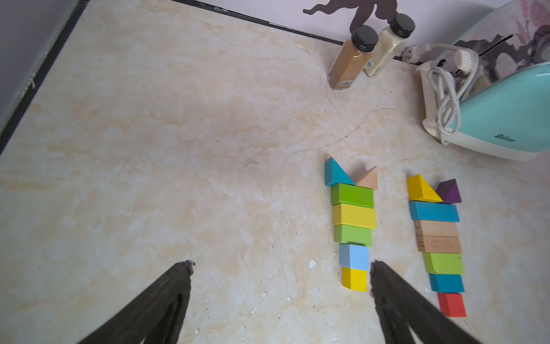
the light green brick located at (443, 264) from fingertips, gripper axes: 27.3 cm right; 19.0 cm down; 14.9 cm forward.
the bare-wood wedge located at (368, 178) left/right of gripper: Right.
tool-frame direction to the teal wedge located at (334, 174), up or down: Down.
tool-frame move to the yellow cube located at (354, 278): 10.9 cm right; 16.7 cm down; 11.1 cm forward.
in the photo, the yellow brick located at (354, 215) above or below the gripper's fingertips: Above.
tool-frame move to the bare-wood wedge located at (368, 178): 15.4 cm right; 7.5 cm down; 21.4 cm forward.
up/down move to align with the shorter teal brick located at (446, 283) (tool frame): 20.9 cm down.
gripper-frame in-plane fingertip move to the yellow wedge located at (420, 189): 25.5 cm right; 10.3 cm down.
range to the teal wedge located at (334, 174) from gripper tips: 23.7 cm.
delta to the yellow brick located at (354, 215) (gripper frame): 12.0 cm right; 11.0 cm down; 16.8 cm forward.
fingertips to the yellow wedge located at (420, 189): 35.4 cm.
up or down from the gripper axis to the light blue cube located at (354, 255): Down.
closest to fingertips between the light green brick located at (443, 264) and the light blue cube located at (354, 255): The light blue cube.
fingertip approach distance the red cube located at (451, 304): 11.1 cm.
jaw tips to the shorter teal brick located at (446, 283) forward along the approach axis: 13.1 cm.
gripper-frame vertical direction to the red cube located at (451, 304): Down.
